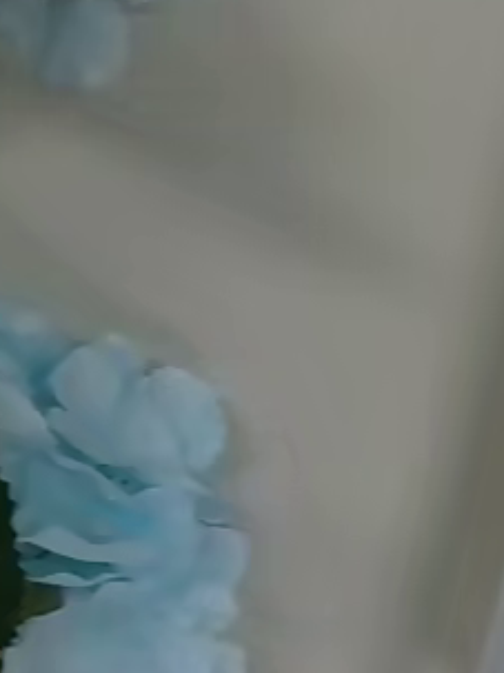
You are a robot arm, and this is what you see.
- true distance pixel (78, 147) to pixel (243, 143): 2.0 in
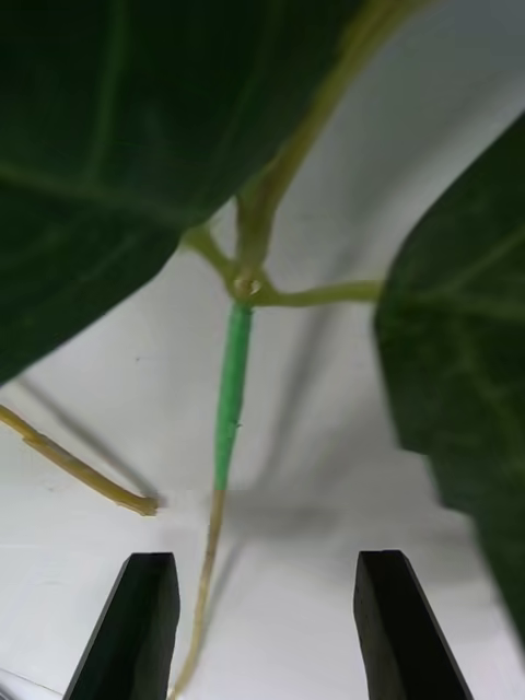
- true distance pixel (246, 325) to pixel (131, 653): 2.5 in
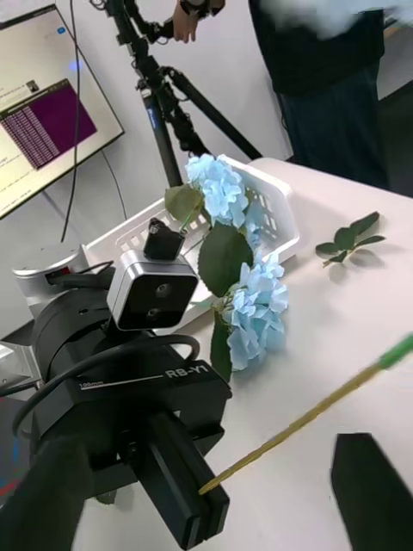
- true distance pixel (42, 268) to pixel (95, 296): 2.2 in
